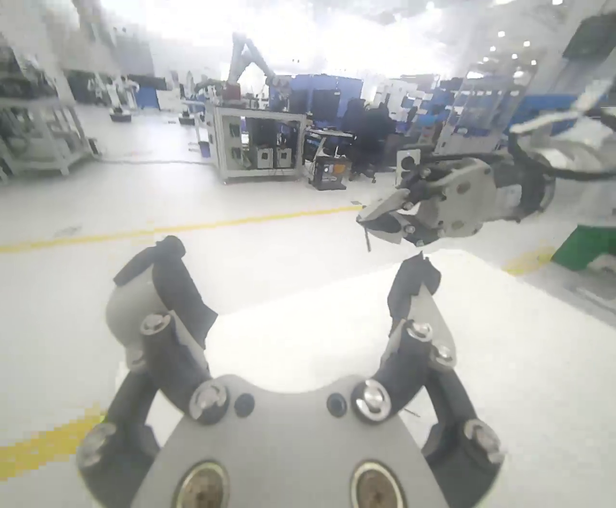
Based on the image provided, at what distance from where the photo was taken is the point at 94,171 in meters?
3.057

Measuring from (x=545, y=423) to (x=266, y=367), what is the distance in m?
0.447

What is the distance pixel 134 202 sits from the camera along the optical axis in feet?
7.829

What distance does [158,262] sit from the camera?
0.094 meters

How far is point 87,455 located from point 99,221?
2675mm

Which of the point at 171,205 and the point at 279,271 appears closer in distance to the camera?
the point at 279,271

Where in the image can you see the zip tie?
(367, 239)

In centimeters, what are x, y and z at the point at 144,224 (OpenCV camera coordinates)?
(-143.4, -26.4, 202.5)

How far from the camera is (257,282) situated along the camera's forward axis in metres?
1.509

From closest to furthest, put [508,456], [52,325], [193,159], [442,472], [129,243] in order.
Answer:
[442,472] < [508,456] < [52,325] < [129,243] < [193,159]

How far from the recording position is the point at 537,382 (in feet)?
1.272

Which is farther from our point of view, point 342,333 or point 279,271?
point 279,271

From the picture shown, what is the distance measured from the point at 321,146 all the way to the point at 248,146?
108.3cm

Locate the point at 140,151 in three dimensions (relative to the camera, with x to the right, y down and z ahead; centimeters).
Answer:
(-292.2, -189.3, 402.6)

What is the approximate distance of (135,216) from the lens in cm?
214.0

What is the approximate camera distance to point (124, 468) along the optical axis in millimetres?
60

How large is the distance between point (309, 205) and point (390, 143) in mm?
2457

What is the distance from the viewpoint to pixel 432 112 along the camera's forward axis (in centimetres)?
472.0
